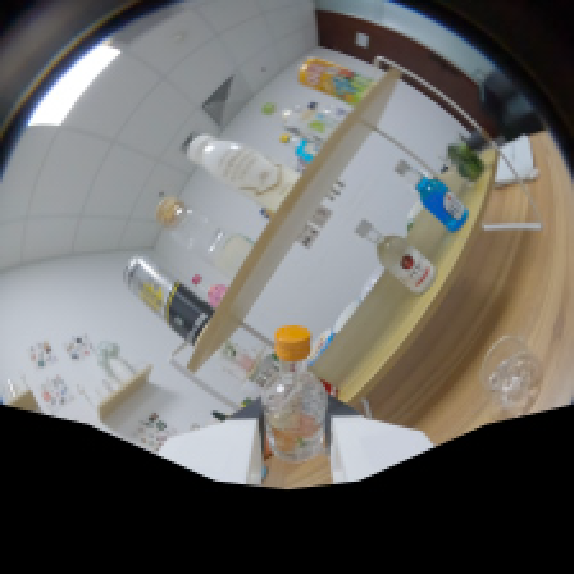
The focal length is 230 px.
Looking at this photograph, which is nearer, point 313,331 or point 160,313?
point 160,313

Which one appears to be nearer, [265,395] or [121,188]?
[265,395]

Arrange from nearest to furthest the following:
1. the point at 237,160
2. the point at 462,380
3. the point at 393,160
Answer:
1. the point at 237,160
2. the point at 462,380
3. the point at 393,160

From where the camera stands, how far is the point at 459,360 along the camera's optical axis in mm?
255

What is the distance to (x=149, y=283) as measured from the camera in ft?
0.777

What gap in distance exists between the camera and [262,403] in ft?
0.342

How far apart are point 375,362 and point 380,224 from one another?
1949 millimetres

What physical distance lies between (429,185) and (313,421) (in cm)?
24.3

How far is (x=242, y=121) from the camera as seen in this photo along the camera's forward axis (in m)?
1.871

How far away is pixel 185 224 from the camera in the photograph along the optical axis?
0.754 feet

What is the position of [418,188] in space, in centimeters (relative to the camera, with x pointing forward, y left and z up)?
(19.9, -14.7, 11.2)

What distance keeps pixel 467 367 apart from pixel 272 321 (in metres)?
1.997

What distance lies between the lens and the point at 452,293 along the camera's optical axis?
1.205ft

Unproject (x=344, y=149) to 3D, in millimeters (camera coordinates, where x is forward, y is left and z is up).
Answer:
(220, -67, 163)

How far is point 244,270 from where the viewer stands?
0.205 meters

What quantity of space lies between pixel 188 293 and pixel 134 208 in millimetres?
2000

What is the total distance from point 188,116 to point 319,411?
7.236ft

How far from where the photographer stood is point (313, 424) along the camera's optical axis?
0.097 meters

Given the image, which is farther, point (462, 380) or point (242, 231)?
point (242, 231)

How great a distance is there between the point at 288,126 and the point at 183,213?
6.18 inches

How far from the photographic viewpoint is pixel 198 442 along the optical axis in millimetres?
67

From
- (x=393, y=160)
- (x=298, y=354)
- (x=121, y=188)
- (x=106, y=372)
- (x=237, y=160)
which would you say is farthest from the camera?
(x=393, y=160)

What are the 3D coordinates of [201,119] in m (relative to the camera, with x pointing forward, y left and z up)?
(1.519, 0.807, 1.594)
